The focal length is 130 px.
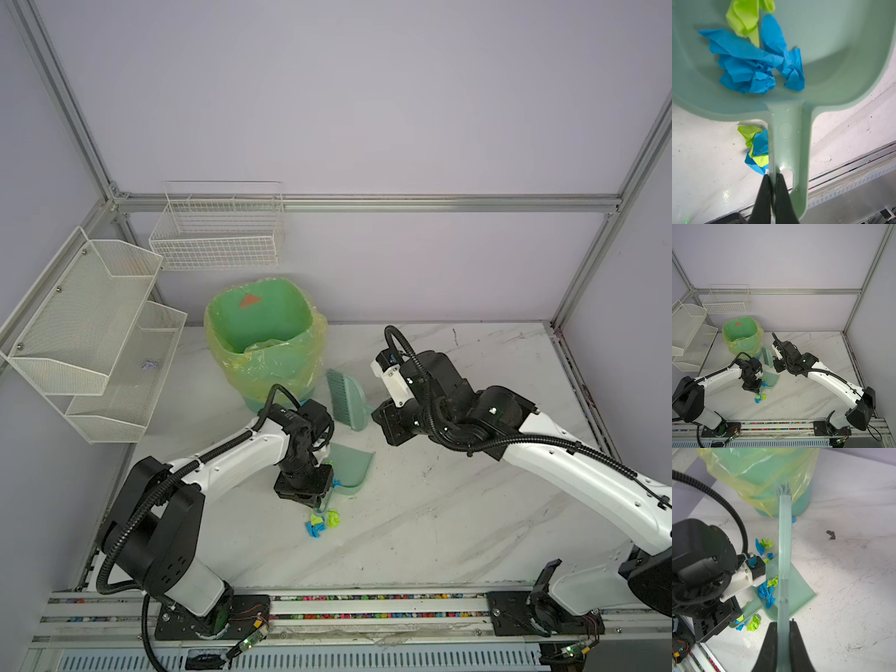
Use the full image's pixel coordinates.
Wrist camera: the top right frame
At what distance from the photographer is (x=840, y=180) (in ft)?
0.937

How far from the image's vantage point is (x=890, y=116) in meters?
0.206

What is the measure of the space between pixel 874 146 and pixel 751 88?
0.834 ft

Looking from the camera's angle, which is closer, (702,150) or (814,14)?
(814,14)

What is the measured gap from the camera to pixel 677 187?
0.139 m

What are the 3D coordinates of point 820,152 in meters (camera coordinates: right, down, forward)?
(0.054, 0.057, 0.196)

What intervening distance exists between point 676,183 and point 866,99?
0.804 feet

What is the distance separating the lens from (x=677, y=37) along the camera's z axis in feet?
0.234

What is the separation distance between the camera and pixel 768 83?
87 mm

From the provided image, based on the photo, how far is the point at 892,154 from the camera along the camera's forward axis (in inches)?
11.58

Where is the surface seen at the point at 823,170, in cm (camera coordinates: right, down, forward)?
(6.7, 9.4, 22.7)

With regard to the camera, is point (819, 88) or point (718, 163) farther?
point (718, 163)

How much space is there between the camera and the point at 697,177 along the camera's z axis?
0.141 meters

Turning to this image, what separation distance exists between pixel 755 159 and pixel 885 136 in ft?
0.755

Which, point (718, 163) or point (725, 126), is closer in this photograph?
point (725, 126)

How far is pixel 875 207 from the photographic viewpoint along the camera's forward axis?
0.506 metres

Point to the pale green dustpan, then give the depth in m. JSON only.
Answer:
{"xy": [830, 29], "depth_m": 0.102}

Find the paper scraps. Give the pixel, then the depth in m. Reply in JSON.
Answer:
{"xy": [749, 63], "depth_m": 0.079}

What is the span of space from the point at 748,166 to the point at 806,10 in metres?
0.163
